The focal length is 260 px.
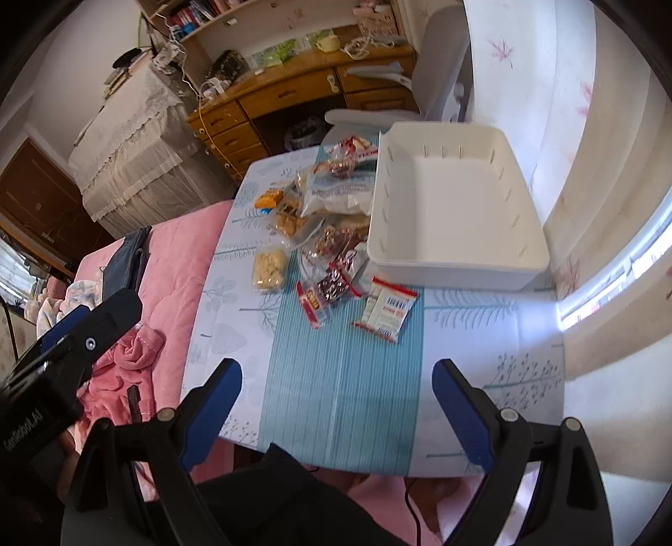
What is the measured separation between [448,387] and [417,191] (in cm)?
41.9

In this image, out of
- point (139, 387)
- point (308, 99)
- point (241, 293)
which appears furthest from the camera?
point (308, 99)

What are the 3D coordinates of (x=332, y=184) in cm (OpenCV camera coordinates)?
(-0.8, -18.4, 42.3)

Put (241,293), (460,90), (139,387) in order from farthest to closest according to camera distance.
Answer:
(139,387)
(460,90)
(241,293)

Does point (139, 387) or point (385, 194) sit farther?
point (139, 387)

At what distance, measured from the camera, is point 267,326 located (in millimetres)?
415

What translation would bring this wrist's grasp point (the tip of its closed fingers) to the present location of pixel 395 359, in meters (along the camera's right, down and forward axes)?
(0.080, 0.059, 0.209)

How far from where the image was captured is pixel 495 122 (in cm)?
40.6

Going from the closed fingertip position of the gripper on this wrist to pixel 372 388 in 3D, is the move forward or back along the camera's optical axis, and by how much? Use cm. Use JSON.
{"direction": "forward", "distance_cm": 20.2}

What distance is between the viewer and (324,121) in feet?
4.60

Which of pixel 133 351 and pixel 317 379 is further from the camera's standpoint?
pixel 133 351

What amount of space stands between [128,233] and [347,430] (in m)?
2.49

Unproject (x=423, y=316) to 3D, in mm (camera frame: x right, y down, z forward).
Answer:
(123, 38, 351)

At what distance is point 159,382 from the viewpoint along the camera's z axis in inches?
23.09

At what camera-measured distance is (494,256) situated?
35.0 cm

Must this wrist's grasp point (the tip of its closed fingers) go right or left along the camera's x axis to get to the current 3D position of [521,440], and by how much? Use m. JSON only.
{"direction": "right", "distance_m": 0.058}

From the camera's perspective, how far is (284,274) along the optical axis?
0.43 m

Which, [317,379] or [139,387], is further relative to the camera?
[139,387]

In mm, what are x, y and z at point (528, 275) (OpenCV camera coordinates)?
(246, -18, 263)

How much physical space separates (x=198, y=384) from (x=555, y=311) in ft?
2.04

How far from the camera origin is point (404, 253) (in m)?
0.39

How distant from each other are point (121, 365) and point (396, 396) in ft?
2.68

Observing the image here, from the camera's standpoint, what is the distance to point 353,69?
0.76m

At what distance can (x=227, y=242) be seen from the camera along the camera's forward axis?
52.9 centimetres

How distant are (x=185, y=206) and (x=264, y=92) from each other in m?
0.99

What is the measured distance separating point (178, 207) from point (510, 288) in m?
1.91

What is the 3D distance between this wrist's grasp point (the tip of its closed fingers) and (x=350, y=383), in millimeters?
234
